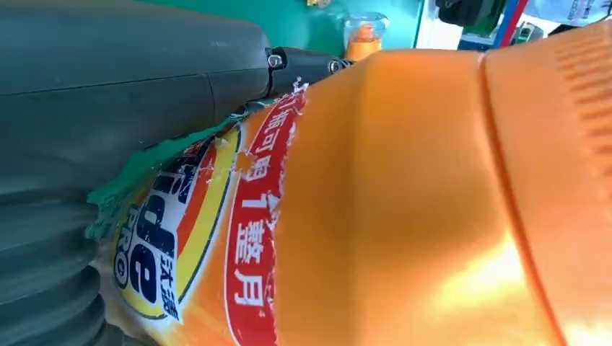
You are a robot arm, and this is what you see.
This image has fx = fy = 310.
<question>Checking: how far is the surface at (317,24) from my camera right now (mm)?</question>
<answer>368</answer>
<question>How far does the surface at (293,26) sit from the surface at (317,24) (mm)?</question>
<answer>49</answer>
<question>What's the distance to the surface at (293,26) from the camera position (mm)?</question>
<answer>333</answer>
